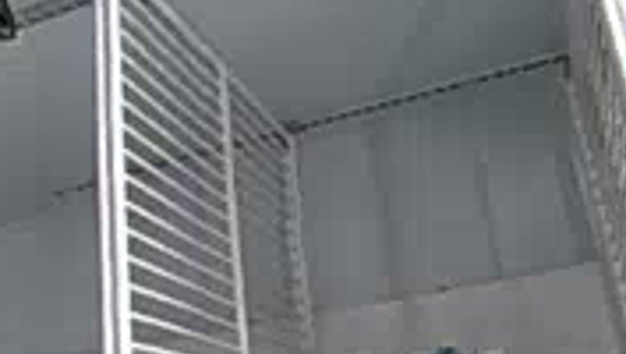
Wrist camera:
| true distance the spot at [429, 54] to the spot at [373, 302] | 24 cm |
| depth difference (the spot at [528, 224] farther than the spot at [114, 207]) | 29 cm |
| the spot at [139, 51] depth from viewpoint | 52 cm |
| the spot at [429, 54] distance to camera | 69 cm |
| d(the spot at [578, 76], the spot at [344, 313]) | 30 cm |
| the spot at [344, 313] observed depth | 73 cm |
